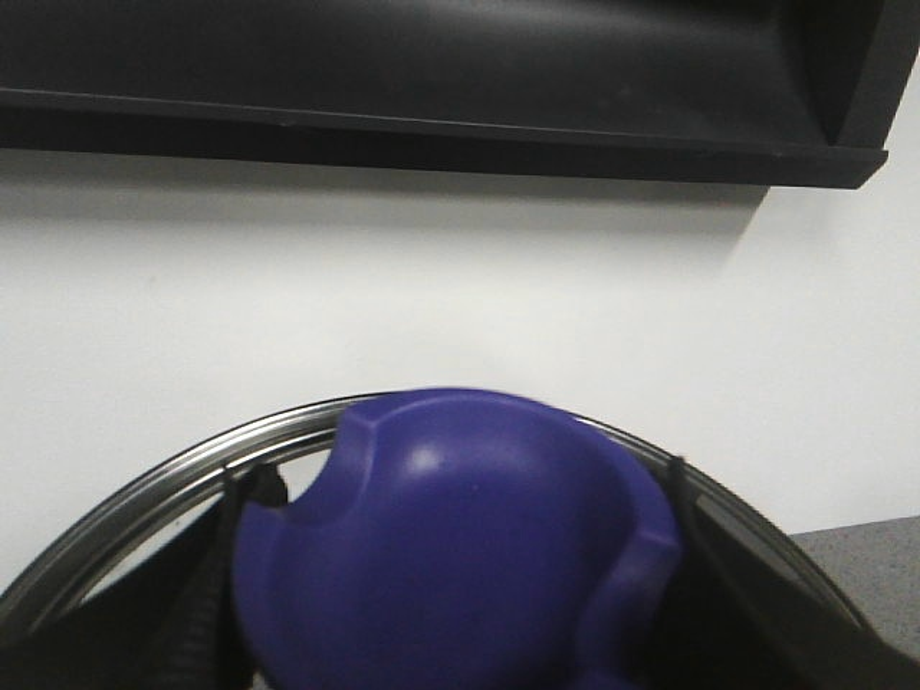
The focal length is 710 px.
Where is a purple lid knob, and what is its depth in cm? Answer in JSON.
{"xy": [477, 542], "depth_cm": 11.0}
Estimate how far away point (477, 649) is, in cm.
9.9
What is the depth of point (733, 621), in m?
0.077
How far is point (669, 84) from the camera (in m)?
0.362
